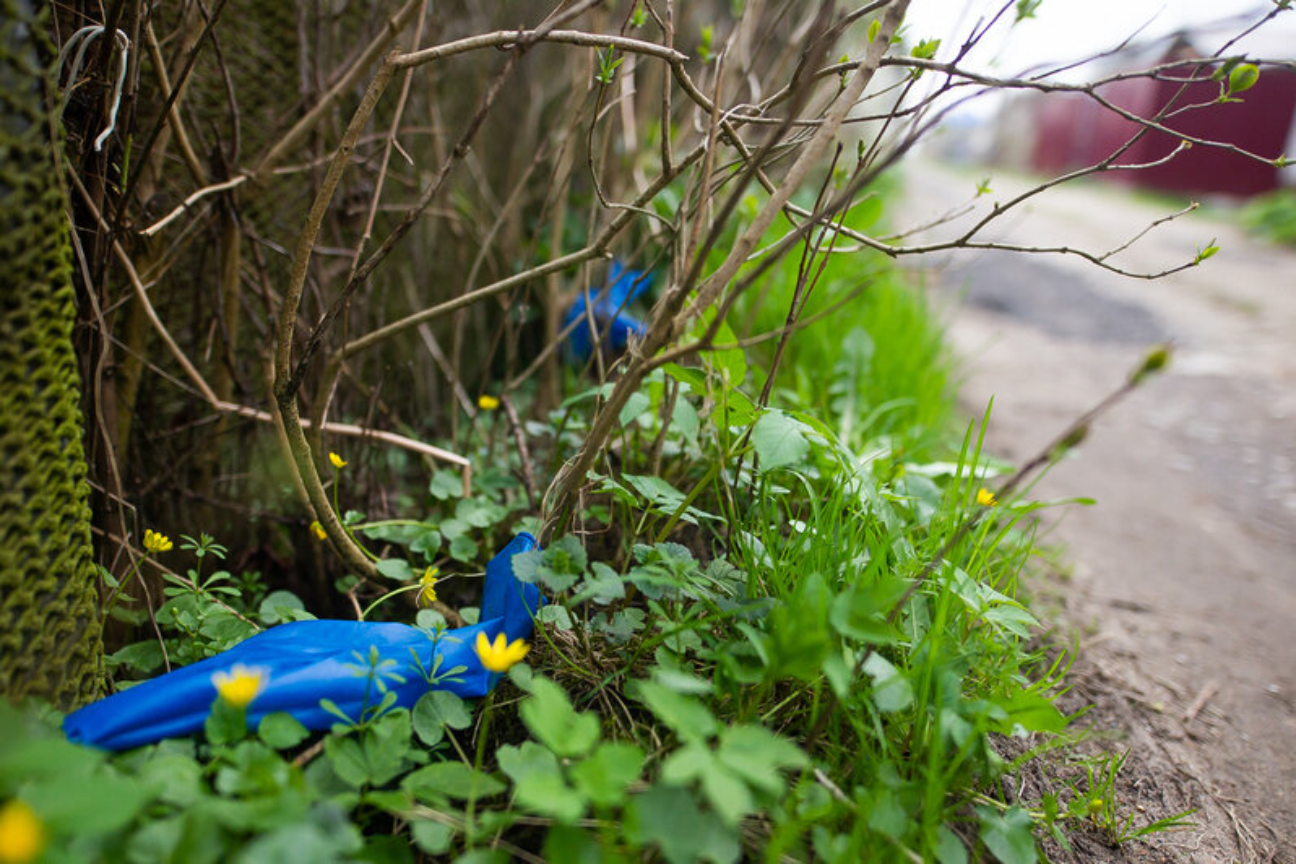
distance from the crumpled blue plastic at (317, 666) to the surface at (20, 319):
8.1 inches
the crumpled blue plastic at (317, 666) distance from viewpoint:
19.0 inches
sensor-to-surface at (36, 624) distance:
17.7 inches
